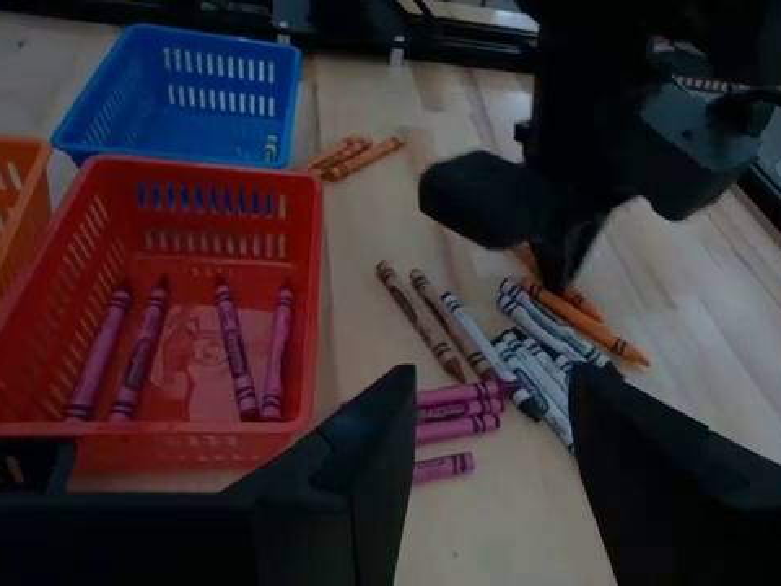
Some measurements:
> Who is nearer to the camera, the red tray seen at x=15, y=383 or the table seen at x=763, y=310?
Should be the red tray.
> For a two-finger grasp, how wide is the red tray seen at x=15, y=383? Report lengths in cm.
Looks like 11.3 cm.
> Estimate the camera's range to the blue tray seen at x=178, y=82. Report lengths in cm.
That's 37.5 cm.
